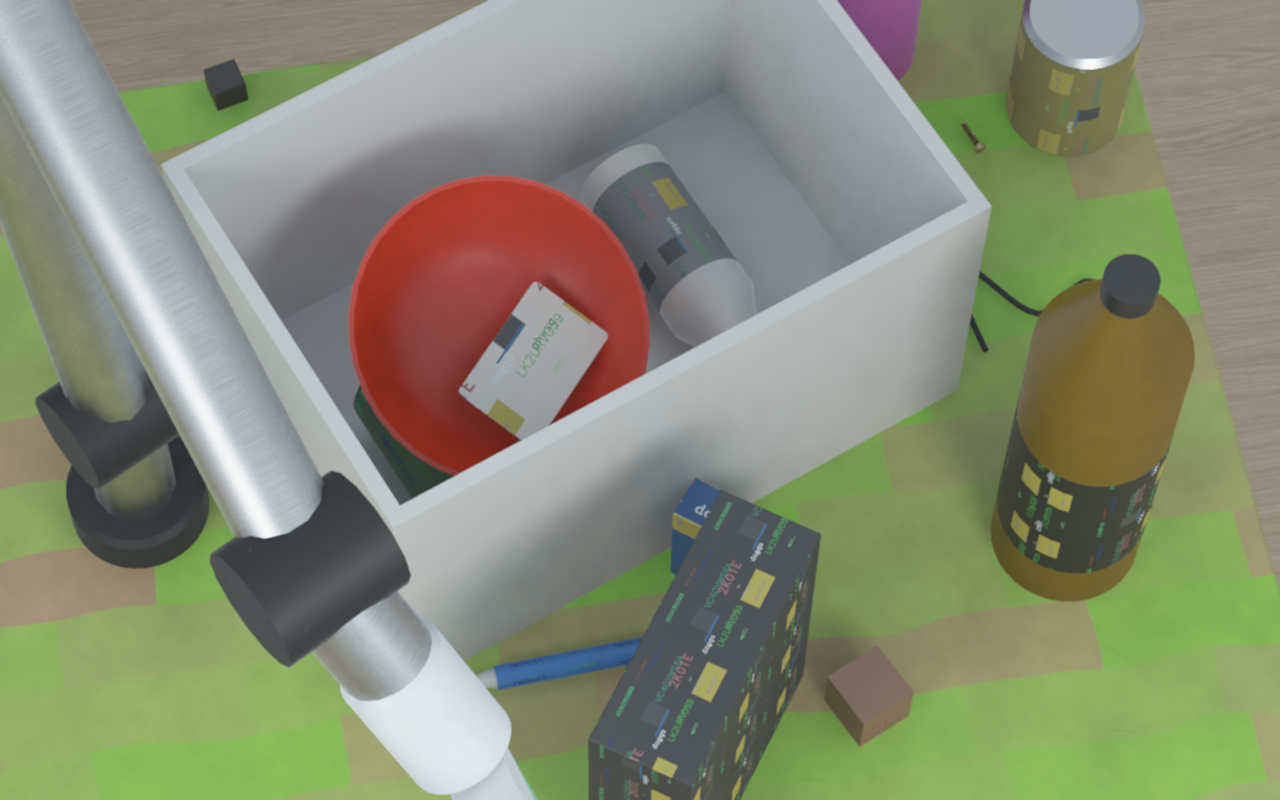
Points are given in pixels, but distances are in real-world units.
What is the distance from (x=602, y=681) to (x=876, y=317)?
0.27 meters

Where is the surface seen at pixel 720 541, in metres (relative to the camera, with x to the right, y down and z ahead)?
(0.043, 0.076, 1.988)

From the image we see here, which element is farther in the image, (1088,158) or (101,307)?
(1088,158)

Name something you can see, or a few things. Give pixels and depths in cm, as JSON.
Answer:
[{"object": "bowl", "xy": [466, 297], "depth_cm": 216.1}, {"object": "bolt", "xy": [973, 138], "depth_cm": 232.7}]

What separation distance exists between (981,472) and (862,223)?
0.542ft

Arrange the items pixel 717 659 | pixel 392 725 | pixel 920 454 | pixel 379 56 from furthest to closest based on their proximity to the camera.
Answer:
1. pixel 920 454
2. pixel 379 56
3. pixel 717 659
4. pixel 392 725

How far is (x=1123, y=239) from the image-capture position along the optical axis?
2302 mm

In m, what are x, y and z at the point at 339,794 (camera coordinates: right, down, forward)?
(-0.172, 0.226, 2.128)

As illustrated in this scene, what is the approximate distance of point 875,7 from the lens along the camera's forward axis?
2.26m

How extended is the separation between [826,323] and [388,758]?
359 mm

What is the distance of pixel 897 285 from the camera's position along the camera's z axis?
2073 mm

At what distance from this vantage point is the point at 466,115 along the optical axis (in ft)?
7.18

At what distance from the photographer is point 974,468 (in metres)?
2.23

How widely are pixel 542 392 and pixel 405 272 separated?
0.344ft

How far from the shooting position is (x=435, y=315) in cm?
215.4

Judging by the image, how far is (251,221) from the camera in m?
2.15

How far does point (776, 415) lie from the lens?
212.8 centimetres

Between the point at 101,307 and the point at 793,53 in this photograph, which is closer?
the point at 101,307
